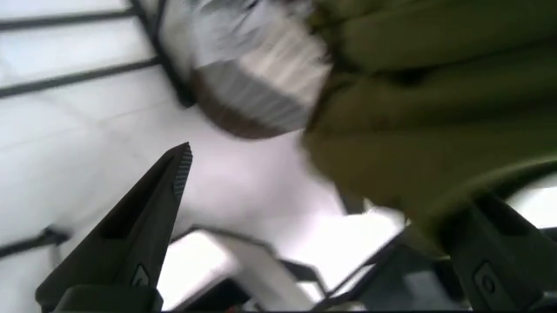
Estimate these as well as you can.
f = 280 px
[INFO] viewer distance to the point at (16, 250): 525 mm
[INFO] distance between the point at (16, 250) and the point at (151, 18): 610 mm
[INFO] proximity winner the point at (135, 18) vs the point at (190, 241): the point at (190, 241)
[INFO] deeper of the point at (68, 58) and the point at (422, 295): the point at (68, 58)
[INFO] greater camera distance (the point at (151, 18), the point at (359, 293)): the point at (151, 18)
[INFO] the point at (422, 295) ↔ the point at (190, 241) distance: 349 mm
